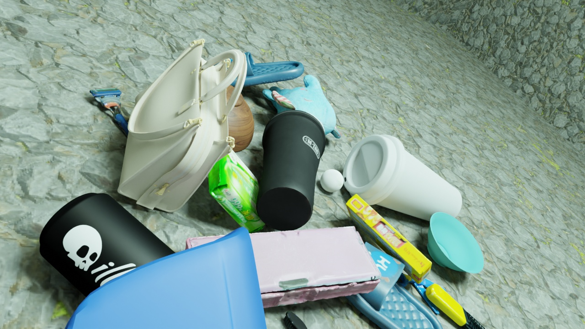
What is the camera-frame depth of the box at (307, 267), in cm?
50.5
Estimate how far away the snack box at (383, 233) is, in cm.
64.6
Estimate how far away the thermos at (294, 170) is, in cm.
62.3
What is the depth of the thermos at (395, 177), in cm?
78.2
